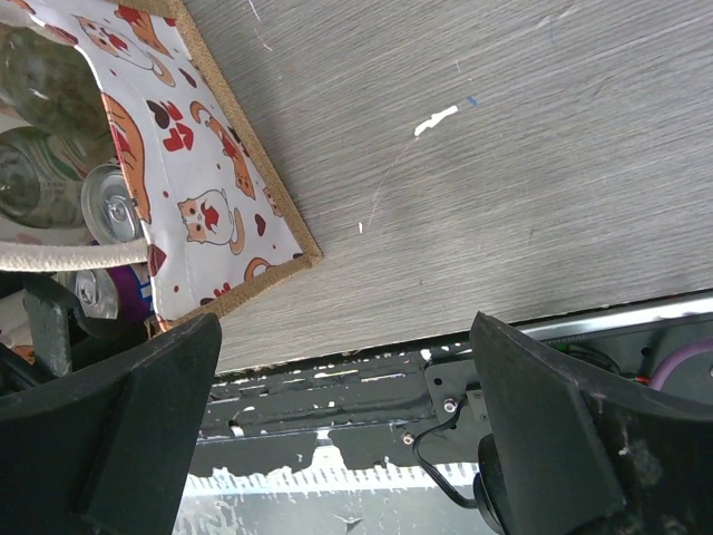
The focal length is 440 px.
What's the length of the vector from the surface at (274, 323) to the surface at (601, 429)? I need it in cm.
I get 32.6 cm.

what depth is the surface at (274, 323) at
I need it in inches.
Close to 14.9 in.

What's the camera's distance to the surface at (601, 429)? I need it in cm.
The surface at (601, 429) sits about 7.2 cm away.

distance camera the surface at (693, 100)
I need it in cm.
About 24.1 cm from the camera.

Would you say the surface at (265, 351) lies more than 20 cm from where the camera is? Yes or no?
yes

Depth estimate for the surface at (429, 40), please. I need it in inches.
Maybe 10.8 in.

